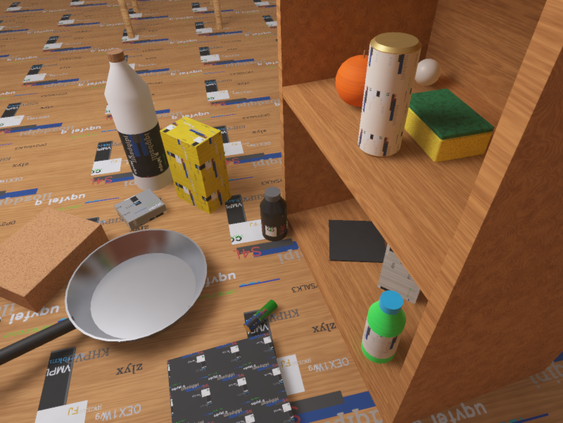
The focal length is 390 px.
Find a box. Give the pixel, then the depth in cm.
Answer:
(140, 209), 84.8 cm

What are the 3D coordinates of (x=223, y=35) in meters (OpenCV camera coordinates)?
(-0.248, -0.751, 1.681)

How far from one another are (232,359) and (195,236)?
0.299 metres

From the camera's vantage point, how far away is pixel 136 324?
0.666 meters

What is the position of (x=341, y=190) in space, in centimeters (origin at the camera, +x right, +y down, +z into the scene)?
(12.8, -4.4, 83.8)

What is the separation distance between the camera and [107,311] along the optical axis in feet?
2.255

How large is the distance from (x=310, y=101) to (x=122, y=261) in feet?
1.557

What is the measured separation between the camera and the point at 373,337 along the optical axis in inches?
21.81

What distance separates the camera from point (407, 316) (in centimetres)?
64.7

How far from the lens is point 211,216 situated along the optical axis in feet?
2.831

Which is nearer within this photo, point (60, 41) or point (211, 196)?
point (211, 196)

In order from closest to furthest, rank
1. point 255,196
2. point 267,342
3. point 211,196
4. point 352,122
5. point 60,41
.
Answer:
point 352,122 → point 267,342 → point 211,196 → point 255,196 → point 60,41

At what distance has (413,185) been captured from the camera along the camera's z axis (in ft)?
1.468

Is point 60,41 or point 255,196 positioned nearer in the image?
point 255,196

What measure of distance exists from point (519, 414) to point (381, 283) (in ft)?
0.852

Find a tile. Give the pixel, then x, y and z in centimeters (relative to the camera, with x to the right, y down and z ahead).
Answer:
(355, 242), at (14.5, 6.0, 76.6)

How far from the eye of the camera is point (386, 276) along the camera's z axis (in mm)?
662

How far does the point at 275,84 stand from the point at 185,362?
0.984 metres

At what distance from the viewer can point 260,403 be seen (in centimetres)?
55.1

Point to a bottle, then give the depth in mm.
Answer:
(383,328), 530 mm
